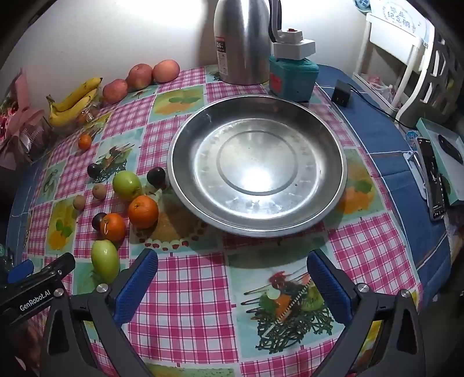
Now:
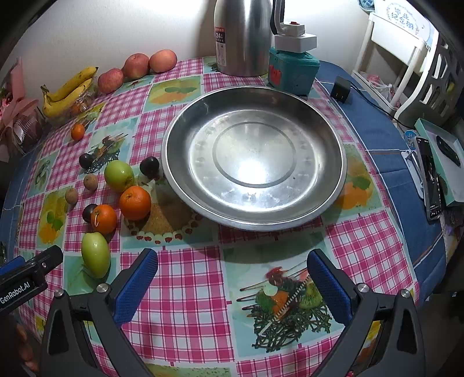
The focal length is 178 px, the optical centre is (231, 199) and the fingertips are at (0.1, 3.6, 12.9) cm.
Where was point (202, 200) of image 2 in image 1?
[207, 208]
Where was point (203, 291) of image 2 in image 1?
[208, 295]
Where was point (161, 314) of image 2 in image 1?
[169, 317]
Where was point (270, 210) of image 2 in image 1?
[273, 217]
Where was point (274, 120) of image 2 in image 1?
[276, 128]
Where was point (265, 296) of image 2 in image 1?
[268, 299]
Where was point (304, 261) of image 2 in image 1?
[306, 265]
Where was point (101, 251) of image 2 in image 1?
[110, 258]
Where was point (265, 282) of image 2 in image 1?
[268, 286]
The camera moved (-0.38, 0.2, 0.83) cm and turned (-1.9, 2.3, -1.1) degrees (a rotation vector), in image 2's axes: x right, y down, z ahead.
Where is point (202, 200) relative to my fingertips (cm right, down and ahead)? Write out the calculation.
Match in image 1: (207, 208)
Lens distortion: small
Corrected for the turn = (207, 208) rotated by (1.9, -2.3, 1.1) degrees = (200, 202)
Disparity in x = 200 − 202 = -2 px, too small to triangulate
Estimated depth ≈ 18.6 cm
Right of the camera = (x − centre x) × depth ÷ focal length = (202 − 231) × 18.6 ÷ 178 = -3.0 cm
Down from the camera = (y − centre y) × depth ÷ focal length = (200 − 199) × 18.6 ÷ 178 = 0.1 cm
Offset = (right, down, depth) − fingertips = (-3.0, 0.1, 18.6) − (0.1, 3.6, 12.9) = (-3.1, -3.5, 5.7) cm
Would closing now pinch that exact spot? no
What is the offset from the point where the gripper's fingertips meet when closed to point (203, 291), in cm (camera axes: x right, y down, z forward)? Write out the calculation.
Match in image 1: (208, 295)
Lens distortion: too large to triangulate
Estimated depth ≈ 15.7 cm
Right of the camera ≈ -2.8 cm
Down from the camera ≈ 9.1 cm
Offset = (right, down, depth) − fingertips = (-2.8, 9.1, 15.7) − (0.1, 3.6, 12.9) = (-2.9, 5.5, 2.8) cm
Would closing now pinch that exact spot? no
